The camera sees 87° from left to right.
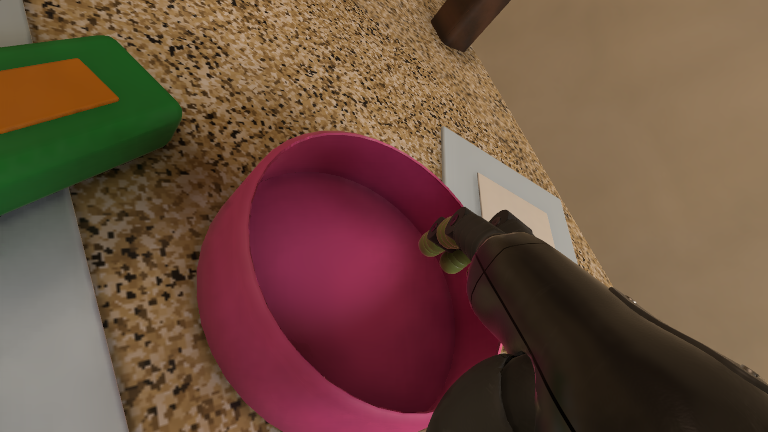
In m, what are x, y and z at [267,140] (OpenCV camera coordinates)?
(-0.077, -0.050, 0.268)

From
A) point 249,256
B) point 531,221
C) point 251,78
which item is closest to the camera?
point 249,256

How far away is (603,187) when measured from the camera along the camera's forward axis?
3.386 feet

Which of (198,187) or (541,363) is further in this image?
(198,187)

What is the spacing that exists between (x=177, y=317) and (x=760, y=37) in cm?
112.0

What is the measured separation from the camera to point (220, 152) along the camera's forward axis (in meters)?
0.242

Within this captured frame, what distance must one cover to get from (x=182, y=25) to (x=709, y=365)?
32.5cm

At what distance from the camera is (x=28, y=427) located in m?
0.135

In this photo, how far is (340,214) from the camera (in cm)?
26.6

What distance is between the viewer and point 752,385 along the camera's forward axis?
67 mm

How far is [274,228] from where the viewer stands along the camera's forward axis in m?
0.232

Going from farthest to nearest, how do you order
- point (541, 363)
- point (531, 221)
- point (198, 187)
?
1. point (531, 221)
2. point (198, 187)
3. point (541, 363)

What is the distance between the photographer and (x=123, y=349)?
6.51 inches

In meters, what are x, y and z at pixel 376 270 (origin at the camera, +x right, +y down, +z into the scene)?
(-0.005, 0.035, 0.259)

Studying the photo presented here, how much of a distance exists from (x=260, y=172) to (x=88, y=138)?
67 millimetres

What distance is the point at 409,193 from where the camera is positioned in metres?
0.284

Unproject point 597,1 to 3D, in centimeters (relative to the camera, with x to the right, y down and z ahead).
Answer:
(54.6, -54.8, 103.0)

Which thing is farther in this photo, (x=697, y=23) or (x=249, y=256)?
(x=697, y=23)

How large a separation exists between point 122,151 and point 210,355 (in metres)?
0.101

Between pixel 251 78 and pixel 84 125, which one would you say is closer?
pixel 84 125

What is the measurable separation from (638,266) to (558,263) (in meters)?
1.040

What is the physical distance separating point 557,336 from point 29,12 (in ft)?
0.972

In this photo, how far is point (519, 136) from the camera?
1.682ft
